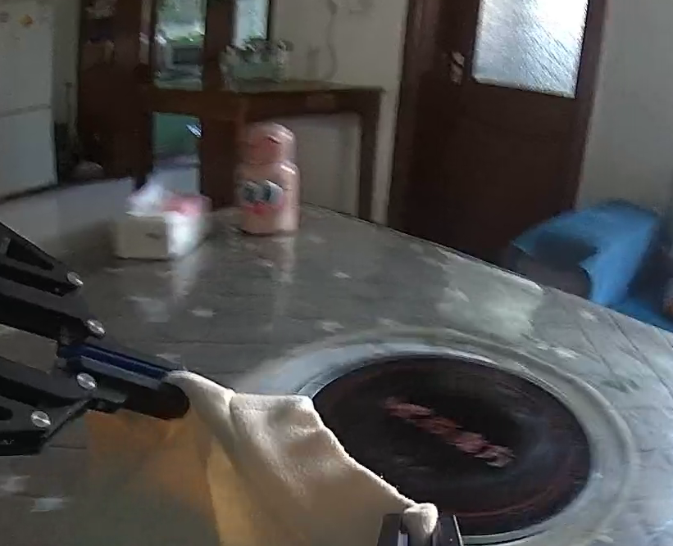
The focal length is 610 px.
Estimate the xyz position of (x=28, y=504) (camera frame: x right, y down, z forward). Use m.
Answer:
(-0.208, 0.140, 0.344)

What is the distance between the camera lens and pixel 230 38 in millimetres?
3421

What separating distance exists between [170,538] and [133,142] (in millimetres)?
4186

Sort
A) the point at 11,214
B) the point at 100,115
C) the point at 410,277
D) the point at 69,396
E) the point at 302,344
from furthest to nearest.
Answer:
the point at 100,115
the point at 11,214
the point at 410,277
the point at 302,344
the point at 69,396

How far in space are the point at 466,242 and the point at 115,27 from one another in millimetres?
3257

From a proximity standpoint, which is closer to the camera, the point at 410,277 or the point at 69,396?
the point at 69,396

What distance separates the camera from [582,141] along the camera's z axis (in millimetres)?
2069

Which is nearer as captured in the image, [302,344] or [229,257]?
[302,344]

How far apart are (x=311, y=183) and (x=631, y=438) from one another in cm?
242.9

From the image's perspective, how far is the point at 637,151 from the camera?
1935 millimetres

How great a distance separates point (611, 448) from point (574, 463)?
0.132 ft

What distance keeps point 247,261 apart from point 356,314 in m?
0.20

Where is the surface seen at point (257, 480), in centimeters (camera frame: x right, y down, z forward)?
(-2.5, 6.4, 18.1)

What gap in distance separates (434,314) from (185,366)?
26.5 cm

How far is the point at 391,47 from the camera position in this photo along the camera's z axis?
255.9 cm

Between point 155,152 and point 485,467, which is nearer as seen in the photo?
point 485,467

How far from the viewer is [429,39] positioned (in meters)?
2.56

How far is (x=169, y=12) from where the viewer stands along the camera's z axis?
4.28 m

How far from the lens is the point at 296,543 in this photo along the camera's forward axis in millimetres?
166

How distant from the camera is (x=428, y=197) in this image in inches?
108.23

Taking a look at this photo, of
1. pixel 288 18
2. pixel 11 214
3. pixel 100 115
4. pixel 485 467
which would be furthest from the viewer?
pixel 100 115

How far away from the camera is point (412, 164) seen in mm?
2729

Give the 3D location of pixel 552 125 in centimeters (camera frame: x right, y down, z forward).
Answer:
(84.1, -61.9, 230.5)
